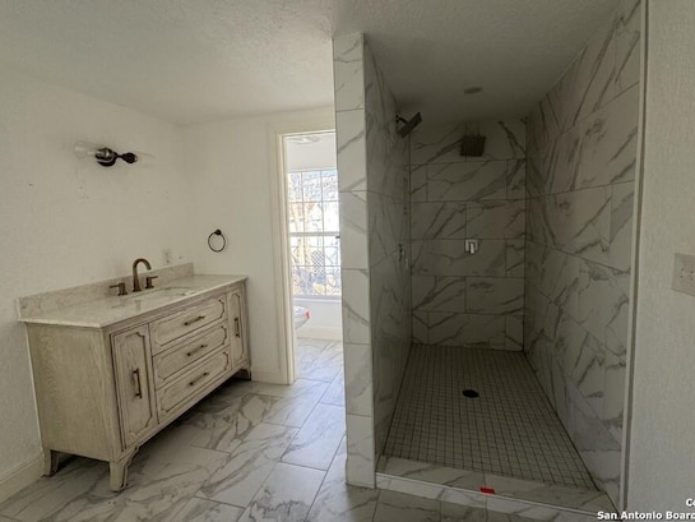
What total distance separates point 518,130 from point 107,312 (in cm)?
331

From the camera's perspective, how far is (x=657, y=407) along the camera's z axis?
1.05 metres

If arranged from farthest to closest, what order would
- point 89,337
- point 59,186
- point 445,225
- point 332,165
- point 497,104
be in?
point 332,165, point 445,225, point 497,104, point 59,186, point 89,337

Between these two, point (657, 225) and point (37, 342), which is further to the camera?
point (37, 342)

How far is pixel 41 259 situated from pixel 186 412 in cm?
133

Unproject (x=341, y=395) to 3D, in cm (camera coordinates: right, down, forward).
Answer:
(-4, 105, 257)

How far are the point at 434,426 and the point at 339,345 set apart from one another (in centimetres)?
180

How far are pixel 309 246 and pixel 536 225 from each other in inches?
101

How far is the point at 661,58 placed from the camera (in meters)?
1.02

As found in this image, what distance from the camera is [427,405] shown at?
7.36ft

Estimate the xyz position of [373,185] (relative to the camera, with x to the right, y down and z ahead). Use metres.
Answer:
(0.13, -0.38, 1.64)

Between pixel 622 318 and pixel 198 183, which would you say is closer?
pixel 622 318

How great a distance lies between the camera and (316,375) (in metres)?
2.93

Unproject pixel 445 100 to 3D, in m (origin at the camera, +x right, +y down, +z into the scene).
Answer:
(0.71, -1.16, 2.34)

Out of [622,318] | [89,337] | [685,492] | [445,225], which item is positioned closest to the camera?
[685,492]

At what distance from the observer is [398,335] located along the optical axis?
2.47 m

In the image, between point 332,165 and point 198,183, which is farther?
point 332,165

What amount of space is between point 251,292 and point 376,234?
4.85ft

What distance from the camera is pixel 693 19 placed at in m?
0.88

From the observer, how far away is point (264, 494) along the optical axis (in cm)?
165

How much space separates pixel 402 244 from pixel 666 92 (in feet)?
6.04

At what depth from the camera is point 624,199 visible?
48.9 inches

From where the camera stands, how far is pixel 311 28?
142 centimetres
